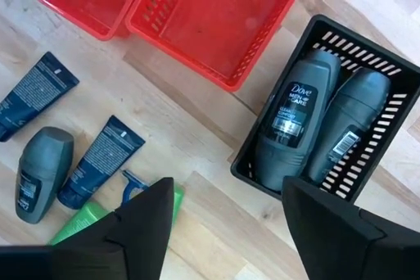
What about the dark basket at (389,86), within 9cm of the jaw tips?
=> No.
